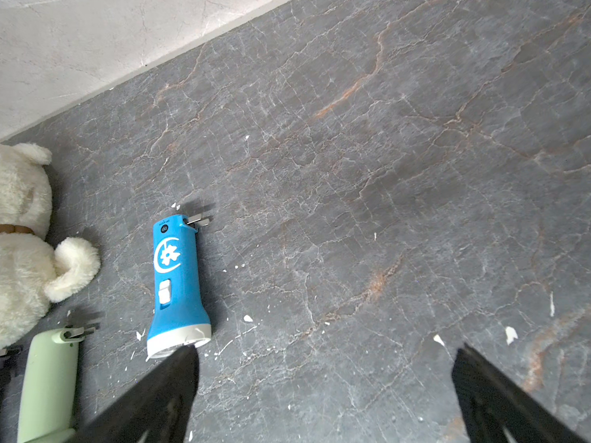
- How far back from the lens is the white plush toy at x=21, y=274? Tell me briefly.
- 0.260 m, roughly.
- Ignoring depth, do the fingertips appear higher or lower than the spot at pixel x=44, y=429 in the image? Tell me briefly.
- In the image, the fingertips appear higher than the spot at pixel x=44, y=429.
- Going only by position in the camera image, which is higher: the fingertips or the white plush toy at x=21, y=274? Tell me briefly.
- In the camera image, the white plush toy at x=21, y=274 appears higher than the fingertips.
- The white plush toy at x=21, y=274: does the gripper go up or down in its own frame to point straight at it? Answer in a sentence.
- In the tool frame, pointing straight at the white plush toy at x=21, y=274 requires the gripper to move down.
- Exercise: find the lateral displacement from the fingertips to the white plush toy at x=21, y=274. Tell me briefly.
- Roughly 0.305 m left for the white plush toy at x=21, y=274.
